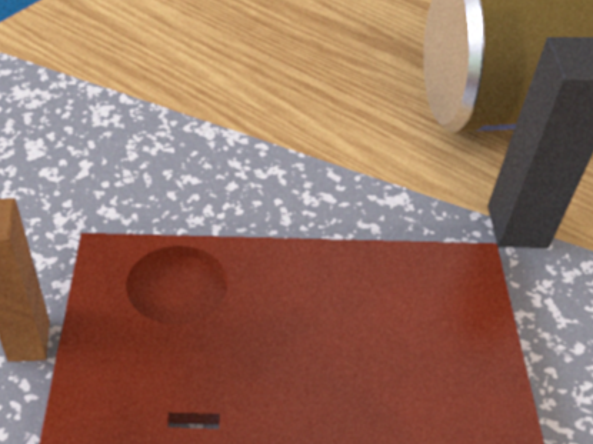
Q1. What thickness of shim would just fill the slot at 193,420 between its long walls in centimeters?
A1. 0.6

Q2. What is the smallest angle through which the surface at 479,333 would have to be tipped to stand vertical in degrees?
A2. 90

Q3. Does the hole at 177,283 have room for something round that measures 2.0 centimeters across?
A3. yes

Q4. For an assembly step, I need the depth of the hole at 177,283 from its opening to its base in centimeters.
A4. 0.7

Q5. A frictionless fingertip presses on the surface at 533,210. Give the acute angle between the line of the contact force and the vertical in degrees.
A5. 90

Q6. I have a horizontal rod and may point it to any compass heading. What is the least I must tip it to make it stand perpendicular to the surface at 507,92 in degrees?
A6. 6

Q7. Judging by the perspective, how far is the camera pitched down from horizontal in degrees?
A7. 46

